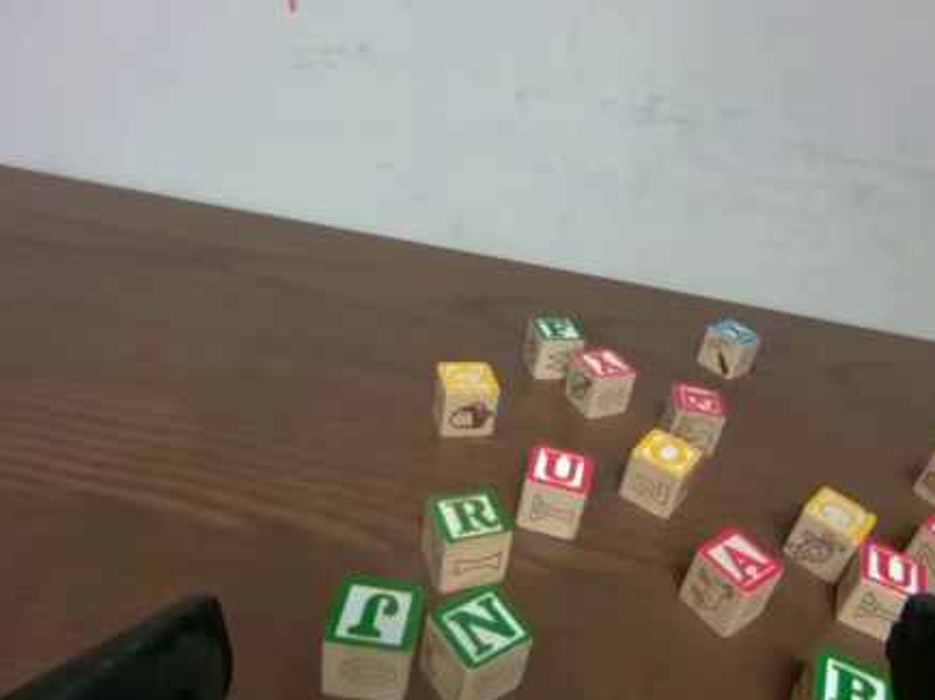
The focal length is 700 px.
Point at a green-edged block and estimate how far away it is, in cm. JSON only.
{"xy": [373, 621], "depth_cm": 24.7}
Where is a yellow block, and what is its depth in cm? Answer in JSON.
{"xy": [830, 507], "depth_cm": 35.2}
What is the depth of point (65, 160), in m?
0.573
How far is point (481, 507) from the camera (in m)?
0.305
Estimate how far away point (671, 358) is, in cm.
51.7
